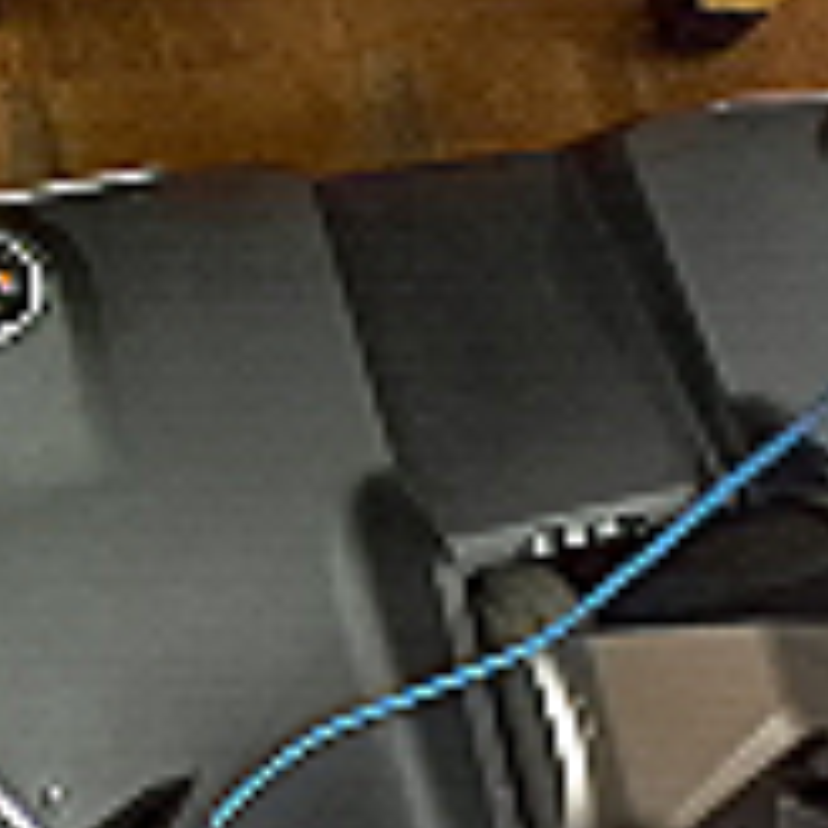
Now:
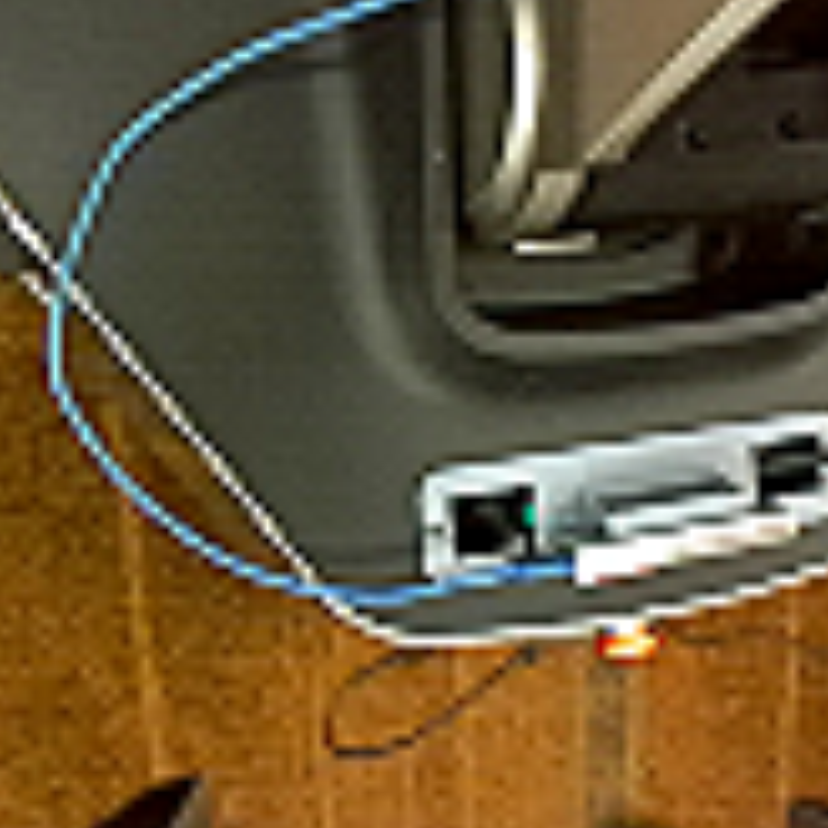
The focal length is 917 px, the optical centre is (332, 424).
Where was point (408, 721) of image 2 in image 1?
out of view
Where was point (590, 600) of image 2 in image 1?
out of view
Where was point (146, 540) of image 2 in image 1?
out of view
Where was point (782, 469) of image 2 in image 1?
out of view
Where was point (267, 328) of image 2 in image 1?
out of view
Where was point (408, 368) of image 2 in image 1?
out of view
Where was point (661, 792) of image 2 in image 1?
out of view
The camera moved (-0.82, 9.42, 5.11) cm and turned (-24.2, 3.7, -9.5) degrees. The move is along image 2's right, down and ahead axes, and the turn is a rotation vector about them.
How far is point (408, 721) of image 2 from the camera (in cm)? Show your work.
Same point in image 1: out of view, so can't triangulate
Depth by eye ≈ 84.5 cm
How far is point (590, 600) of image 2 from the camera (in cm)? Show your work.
Same point in image 1: out of view, so can't triangulate
Depth by eye ≈ 43.1 cm
